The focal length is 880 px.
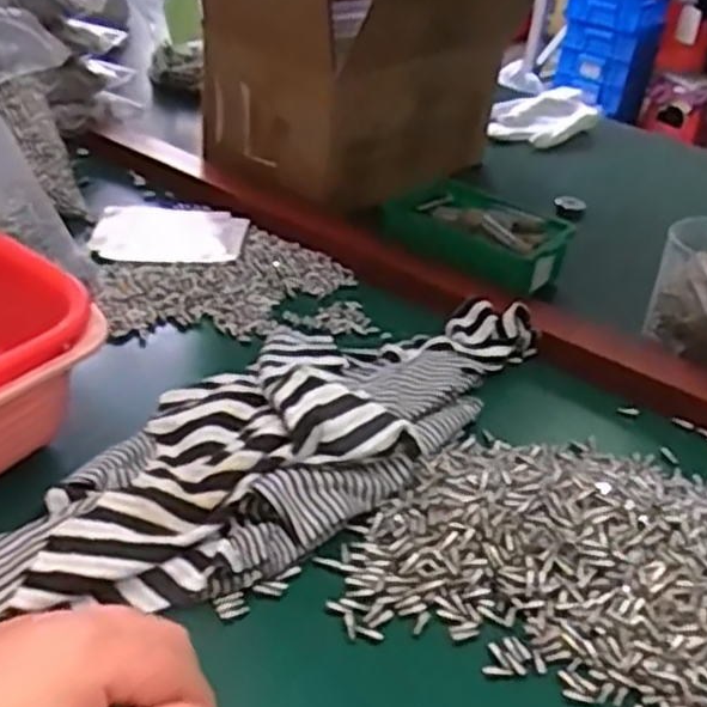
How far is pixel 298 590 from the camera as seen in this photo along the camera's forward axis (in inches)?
17.59

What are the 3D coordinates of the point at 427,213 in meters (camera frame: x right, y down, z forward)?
(0.064, -0.121, 0.757)

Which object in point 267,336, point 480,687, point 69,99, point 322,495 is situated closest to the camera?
point 480,687

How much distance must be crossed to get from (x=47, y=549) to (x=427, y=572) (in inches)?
7.36

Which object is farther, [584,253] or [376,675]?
[584,253]

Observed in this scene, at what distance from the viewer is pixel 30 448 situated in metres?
0.488

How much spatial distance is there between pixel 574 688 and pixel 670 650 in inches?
2.04

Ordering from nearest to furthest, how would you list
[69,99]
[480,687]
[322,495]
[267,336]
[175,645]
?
[175,645] → [480,687] → [322,495] → [267,336] → [69,99]

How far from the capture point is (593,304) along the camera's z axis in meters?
1.042

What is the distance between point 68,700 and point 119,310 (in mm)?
377

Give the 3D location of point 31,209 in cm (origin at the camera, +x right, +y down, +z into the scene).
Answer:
(-22.3, -10.0, 61.8)

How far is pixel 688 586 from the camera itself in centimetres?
45.0

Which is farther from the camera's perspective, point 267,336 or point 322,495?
point 267,336

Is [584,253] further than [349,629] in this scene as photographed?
Yes

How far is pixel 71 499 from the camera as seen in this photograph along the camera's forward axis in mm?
470

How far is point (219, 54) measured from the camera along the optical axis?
31.42 inches

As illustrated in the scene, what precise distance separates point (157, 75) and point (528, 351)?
657 mm

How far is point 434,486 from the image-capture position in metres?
0.505

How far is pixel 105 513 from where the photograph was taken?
451 mm

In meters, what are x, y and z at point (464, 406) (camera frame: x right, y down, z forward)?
(0.073, 0.034, 0.576)

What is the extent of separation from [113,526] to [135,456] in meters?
0.070

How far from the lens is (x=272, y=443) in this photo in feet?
1.592

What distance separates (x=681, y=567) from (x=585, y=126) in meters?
0.769
